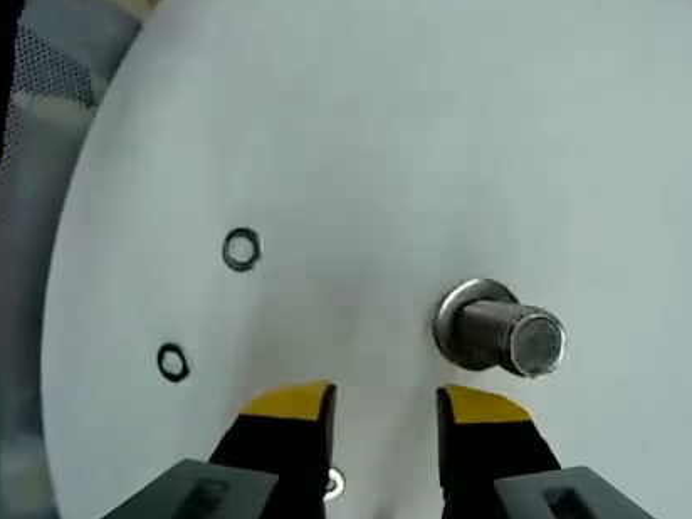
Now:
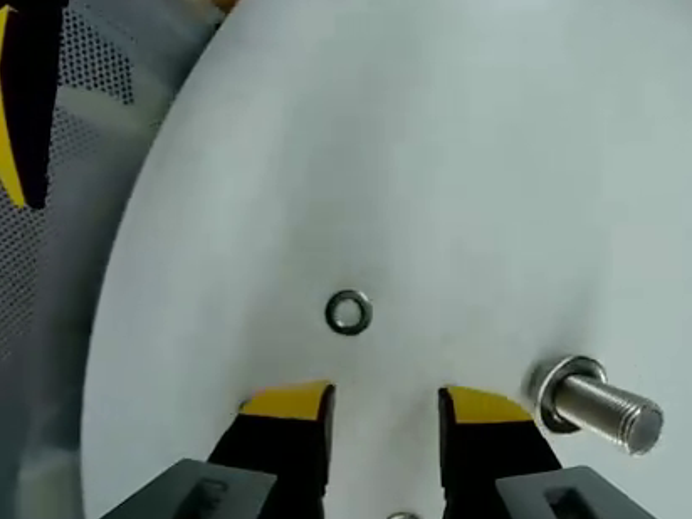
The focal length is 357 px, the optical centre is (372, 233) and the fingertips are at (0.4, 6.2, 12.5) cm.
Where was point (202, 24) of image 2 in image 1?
[132, 23]
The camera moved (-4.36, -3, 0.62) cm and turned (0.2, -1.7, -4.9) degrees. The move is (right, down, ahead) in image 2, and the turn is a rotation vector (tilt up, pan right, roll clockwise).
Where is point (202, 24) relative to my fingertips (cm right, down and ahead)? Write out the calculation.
Same point in image 1: (132, 23)
Lens distortion: too large to triangulate
Estimated depth ~ 16.8 cm
Right of the camera ~ -10.1 cm
Down from the camera ~ -12.4 cm
Offset = (right, down, depth) - fingertips = (-10.1, -12.4, 16.8) - (0.4, 6.2, 12.5) = (-10.5, -18.6, 4.3) cm
Is that point where the fingertips would close? no
